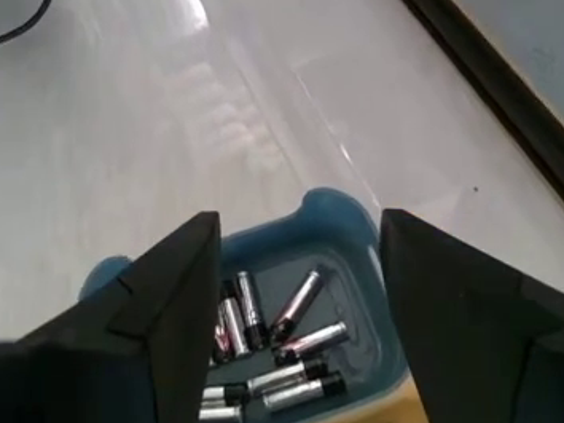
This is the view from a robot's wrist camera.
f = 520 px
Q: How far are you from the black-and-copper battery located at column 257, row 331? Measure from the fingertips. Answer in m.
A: 0.197
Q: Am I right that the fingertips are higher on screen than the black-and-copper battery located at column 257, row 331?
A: yes
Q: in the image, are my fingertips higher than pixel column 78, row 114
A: no
